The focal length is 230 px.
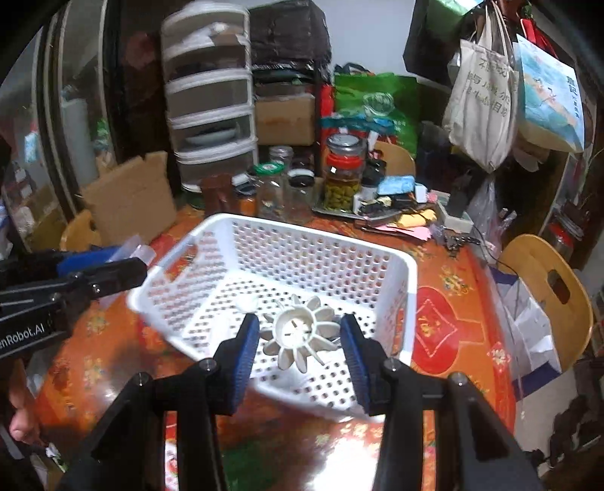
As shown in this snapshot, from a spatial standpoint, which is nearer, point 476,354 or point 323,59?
point 476,354

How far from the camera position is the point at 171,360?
0.941ft

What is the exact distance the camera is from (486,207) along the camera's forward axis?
559 millimetres

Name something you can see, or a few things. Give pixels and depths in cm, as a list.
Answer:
- basket (302, 257): 34.0 cm

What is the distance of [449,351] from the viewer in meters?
0.283

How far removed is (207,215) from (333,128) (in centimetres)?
66.8

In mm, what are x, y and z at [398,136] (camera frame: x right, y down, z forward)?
(412, -507, 797)

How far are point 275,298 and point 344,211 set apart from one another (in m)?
0.293

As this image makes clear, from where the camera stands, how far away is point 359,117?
786mm

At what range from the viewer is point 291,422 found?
0.230 m

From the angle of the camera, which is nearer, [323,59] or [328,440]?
[328,440]

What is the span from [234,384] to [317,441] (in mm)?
226

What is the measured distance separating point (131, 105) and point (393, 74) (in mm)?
1114

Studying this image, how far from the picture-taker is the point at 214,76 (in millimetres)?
382

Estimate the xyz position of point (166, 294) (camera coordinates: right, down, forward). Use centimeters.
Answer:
(-17.8, 4.7, 27.3)

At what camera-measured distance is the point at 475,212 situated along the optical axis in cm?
58.9

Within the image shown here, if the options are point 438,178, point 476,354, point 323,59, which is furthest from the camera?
point 438,178

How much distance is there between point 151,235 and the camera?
0.499 m
